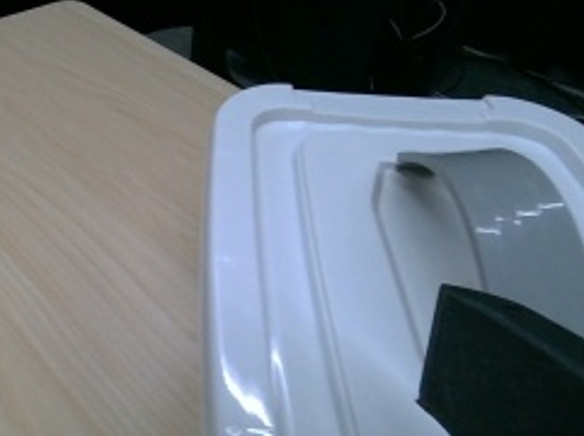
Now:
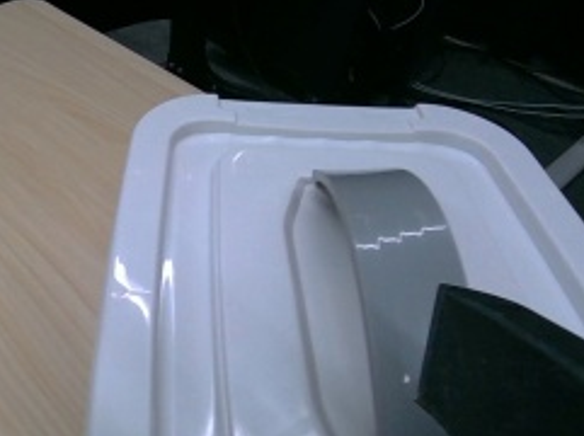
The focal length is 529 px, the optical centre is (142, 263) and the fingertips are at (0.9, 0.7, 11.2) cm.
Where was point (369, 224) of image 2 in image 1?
[485, 201]
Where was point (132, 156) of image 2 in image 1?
[217, 139]
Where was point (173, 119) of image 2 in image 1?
[252, 107]
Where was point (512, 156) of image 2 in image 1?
out of view
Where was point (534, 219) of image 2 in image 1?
out of view
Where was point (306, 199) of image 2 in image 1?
[388, 183]
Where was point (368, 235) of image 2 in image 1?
[485, 214]
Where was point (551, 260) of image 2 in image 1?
out of view
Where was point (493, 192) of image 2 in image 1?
[568, 179]
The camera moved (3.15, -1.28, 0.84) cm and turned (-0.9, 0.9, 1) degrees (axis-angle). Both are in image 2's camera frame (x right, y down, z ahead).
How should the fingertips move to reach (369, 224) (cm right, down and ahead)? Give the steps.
Match in image 1: (485, 201)
Lens distortion: small
Without the rotation = (485, 201) rotated by (0.9, -0.9, -1) degrees = (473, 187)
Disparity in x = 473 - 369 = 104 px
Pixels from centre = 473 - 142 = 331 px
Depth = (focal length × move right - pixels from centre × move ahead) / disparity = (529 × 3.15 - 331 × 0.84) / 104 = (1666.35 - 278.04) / 104 = 1388.31 / 104 = 13.3 cm
Right of the camera = (x - centre x) × depth / focal length = (369 - 142) × 13.3 / 529 = 5.7 cm
Down from the camera = (y - centre y) × depth / focal length = (224 - 263) × 13.3 / 529 = -1.0 cm
From the fingertips = (right, down, depth) - fingertips = (5.7, -1.0, 13.3) - (0.9, 0.7, 11.2) = (4.8, -1.7, 2.1) cm
Between the fingers? no
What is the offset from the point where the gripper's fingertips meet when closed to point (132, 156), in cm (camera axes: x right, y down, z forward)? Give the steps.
Match in image 1: (217, 139)
Lens distortion: small
Without the rotation = (217, 139) rotated by (0.9, -0.9, -1) degrees = (207, 129)
Disparity in x = 207 - 132 = 75 px
Pixels from centre = 207 - 142 = 65 px
Depth = (focal length × move right - pixels from centre × move ahead) / disparity = (529 × 3.15 - 65 × 0.84) / 75 = (1666.35 - 54.6) / 75 = 1611.75 / 75 = 21.5 cm
Right of the camera = (x - centre x) × depth / focal length = (132 - 142) × 21.5 / 529 = -0.4 cm
Down from the camera = (y - centre y) × depth / focal length = (156 - 263) × 21.5 / 529 = -4.3 cm
From the fingertips = (right, down, depth) - fingertips = (-0.4, -4.3, 21.5) - (0.9, 0.7, 11.2) = (-1.3, -5.0, 10.3) cm
Between the fingers? no
